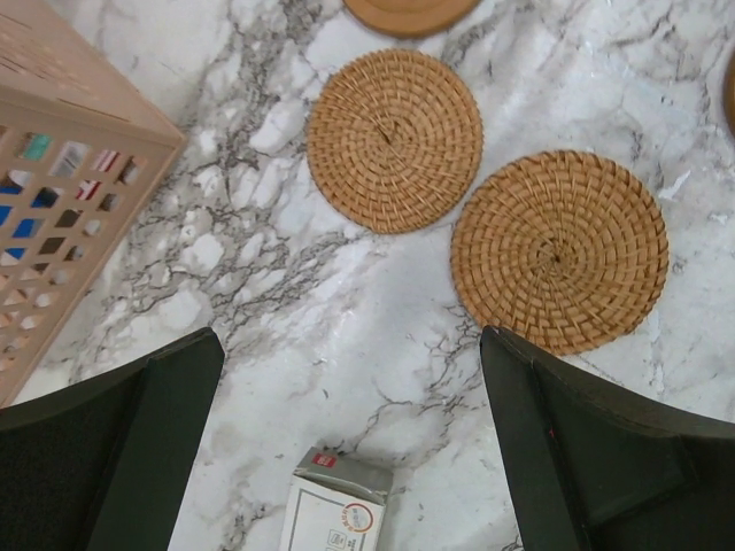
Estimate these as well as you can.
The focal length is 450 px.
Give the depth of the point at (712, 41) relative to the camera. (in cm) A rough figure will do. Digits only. 21
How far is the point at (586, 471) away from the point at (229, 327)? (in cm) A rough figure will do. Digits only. 25
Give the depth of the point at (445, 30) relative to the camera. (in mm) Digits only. 240
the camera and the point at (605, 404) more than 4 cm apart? Yes.
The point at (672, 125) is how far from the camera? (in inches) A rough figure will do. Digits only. 9
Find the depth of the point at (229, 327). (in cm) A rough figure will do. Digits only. 29
